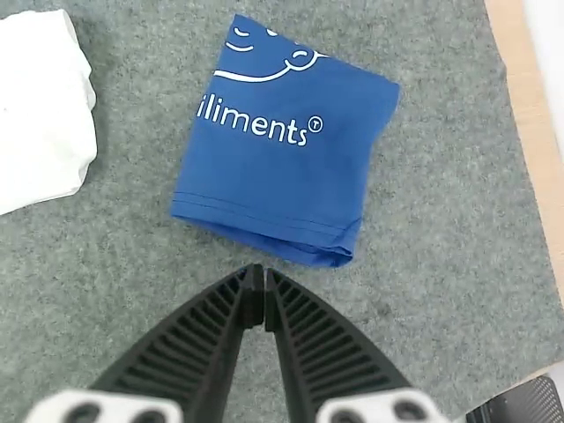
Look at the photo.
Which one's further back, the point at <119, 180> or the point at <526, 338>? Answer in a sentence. Measured from the camera, the farther of the point at <119, 180> and the point at <526, 338> is the point at <526, 338>.
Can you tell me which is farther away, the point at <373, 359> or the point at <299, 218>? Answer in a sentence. Out of the point at <373, 359> and the point at <299, 218>, the one further from the camera is the point at <299, 218>.
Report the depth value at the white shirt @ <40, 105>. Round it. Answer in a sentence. The distance between the camera and the white shirt @ <40, 105> comes out to 10 inches.
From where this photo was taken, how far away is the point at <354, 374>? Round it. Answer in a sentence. In camera coordinates, the point at <354, 374> has a depth of 3 inches.
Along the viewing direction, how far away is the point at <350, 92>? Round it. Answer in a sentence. The point at <350, 92> lies at roughly 12 inches from the camera.
